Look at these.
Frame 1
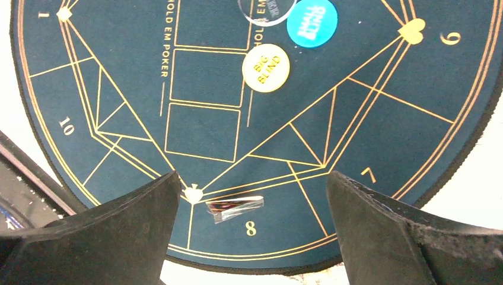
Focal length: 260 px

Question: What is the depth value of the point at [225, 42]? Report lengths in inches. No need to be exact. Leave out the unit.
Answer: 11

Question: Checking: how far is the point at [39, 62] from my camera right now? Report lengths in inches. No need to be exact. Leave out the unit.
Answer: 14

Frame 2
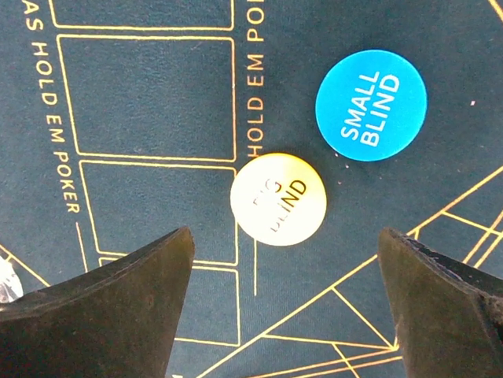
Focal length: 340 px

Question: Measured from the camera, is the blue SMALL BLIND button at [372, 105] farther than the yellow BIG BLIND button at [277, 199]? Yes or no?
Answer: No.

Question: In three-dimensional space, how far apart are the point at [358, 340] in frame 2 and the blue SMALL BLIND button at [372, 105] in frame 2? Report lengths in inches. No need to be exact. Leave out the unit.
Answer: 6

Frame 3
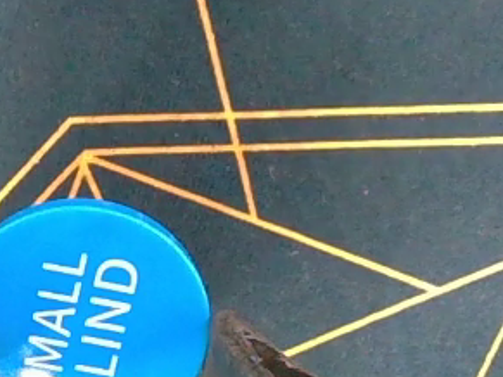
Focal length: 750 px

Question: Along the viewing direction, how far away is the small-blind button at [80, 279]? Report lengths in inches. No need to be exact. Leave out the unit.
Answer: 5

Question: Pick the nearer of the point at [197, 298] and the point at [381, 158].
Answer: point at [197, 298]

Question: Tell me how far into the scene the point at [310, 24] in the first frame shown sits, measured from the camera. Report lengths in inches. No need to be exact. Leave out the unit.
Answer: 10

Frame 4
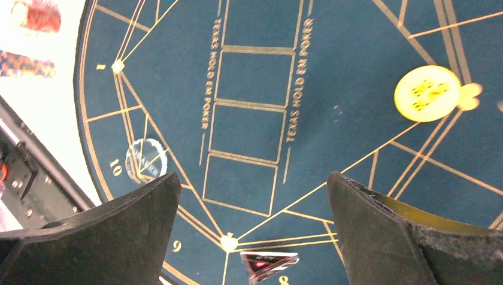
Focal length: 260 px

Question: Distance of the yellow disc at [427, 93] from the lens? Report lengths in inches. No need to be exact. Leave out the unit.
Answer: 9

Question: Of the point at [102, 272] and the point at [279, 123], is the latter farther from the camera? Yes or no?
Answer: Yes.

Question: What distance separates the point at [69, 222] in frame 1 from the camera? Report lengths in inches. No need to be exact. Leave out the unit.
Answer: 3

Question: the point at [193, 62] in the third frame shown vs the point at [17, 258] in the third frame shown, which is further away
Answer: point at [193, 62] in the third frame shown

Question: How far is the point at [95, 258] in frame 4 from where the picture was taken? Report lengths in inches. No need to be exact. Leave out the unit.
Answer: 3

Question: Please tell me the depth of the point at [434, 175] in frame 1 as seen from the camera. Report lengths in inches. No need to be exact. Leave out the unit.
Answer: 10

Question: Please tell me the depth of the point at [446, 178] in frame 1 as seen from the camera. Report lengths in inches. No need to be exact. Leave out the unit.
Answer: 10

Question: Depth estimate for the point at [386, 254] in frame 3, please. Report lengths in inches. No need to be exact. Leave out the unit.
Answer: 7

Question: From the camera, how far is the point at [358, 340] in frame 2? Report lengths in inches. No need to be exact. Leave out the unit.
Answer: 8

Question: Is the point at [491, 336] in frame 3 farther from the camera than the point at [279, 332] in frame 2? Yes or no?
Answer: No.

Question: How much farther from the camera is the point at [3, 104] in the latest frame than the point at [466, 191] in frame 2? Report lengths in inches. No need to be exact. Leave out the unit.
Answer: 12

